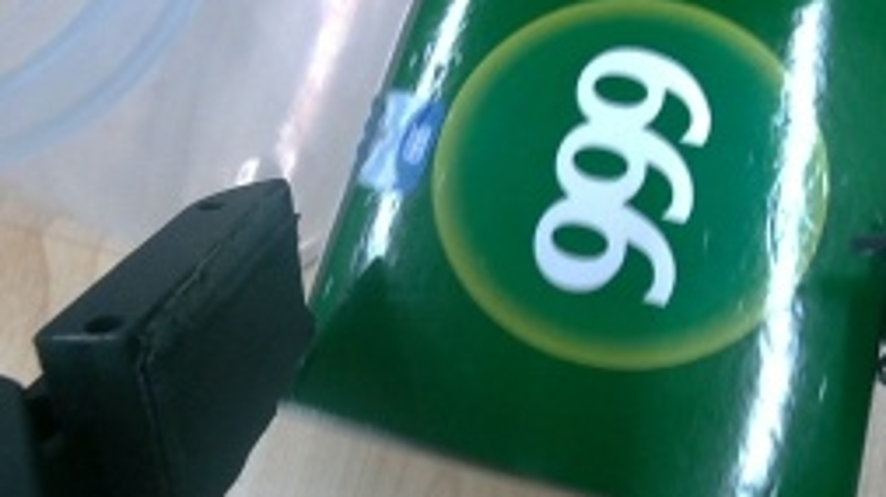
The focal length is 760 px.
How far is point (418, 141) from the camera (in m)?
0.099
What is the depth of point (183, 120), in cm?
20.1
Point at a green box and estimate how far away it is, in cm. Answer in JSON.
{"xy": [625, 278], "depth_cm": 9.2}
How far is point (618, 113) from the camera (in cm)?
9.7
